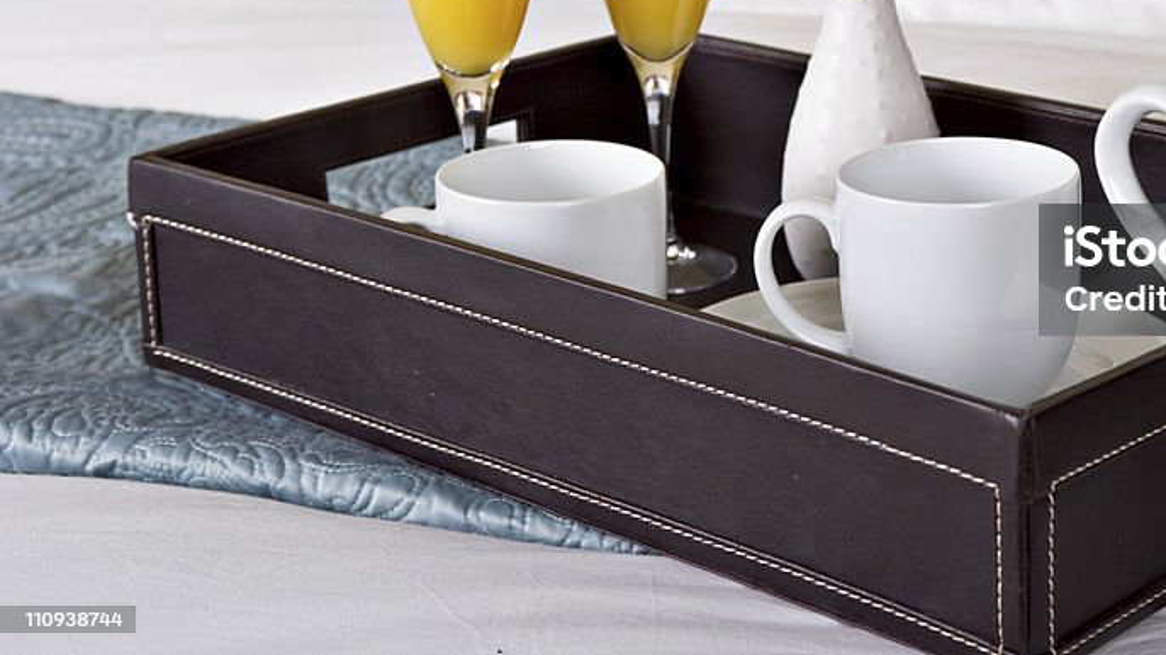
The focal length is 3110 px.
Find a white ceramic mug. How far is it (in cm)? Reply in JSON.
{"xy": [942, 263], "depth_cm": 106.9}
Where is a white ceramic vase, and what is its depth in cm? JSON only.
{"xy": [851, 109], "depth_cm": 126.2}
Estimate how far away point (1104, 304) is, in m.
1.208
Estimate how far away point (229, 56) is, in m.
1.643
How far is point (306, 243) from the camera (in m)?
1.164
